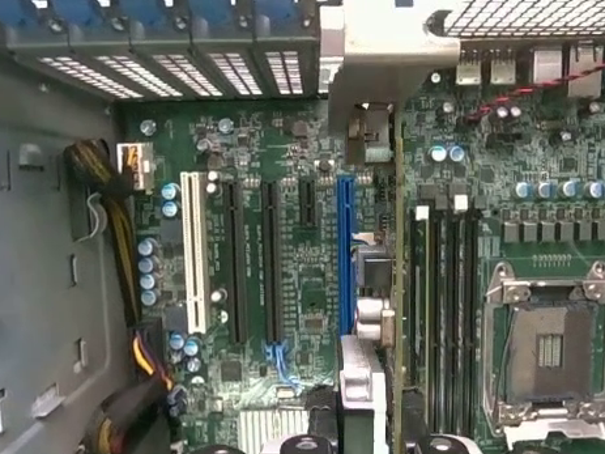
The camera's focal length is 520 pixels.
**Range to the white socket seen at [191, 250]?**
27.5 centimeters.

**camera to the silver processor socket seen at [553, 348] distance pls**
28.4 centimeters.

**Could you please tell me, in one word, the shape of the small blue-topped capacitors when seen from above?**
Round

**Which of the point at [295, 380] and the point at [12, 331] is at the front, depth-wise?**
The point at [12, 331].

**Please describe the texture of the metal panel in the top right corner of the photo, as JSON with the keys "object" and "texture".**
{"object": "metal panel", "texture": "perforated mesh"}

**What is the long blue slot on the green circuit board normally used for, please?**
It is normally used for plugging an expansion card into the motherboard.

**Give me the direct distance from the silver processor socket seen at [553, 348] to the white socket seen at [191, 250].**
21.1 centimeters.

